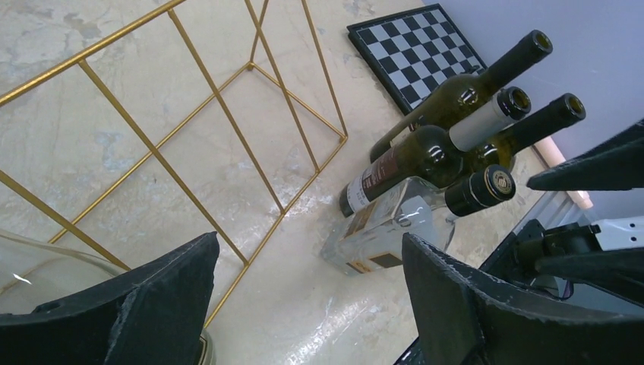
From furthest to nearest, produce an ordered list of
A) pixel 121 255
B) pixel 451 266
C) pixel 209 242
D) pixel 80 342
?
pixel 121 255
pixel 209 242
pixel 451 266
pixel 80 342

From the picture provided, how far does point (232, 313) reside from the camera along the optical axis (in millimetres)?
393

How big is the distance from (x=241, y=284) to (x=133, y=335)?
0.345 m

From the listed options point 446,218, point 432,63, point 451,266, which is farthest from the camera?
point 432,63

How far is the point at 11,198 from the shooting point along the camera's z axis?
350 millimetres

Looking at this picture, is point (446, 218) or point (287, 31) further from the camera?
point (287, 31)

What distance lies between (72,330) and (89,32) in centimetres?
53.7

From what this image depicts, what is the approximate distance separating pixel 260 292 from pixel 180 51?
0.376 m

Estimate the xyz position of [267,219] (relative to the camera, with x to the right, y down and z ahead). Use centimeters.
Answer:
(-8.2, 4.7, 45.2)

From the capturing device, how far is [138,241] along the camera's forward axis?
15.03 inches

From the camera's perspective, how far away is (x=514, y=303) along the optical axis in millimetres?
72

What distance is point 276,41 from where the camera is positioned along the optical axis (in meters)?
0.572

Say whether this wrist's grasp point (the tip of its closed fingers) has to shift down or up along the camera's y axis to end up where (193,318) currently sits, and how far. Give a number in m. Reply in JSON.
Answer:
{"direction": "down", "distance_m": 0.024}

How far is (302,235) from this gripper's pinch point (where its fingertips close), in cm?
31.9

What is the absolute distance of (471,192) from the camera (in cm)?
24.8

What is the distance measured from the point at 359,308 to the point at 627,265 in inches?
12.88

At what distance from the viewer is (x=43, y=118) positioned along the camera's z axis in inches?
15.32

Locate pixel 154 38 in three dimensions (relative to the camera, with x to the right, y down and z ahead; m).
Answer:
(-0.259, -0.220, 0.484)

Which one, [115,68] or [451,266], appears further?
[115,68]

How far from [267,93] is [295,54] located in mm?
107

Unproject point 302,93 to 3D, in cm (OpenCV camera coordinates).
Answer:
(-4.2, -15.5, 55.3)

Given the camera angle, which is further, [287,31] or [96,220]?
[287,31]

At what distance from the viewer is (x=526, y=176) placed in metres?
0.704

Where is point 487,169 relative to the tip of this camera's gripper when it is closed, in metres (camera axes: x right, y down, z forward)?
(0.127, -0.036, 0.092)

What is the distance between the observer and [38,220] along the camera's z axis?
352 millimetres

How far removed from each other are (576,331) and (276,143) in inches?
18.68

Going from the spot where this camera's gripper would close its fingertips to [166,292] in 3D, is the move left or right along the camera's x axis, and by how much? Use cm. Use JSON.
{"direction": "left", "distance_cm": 4.0}
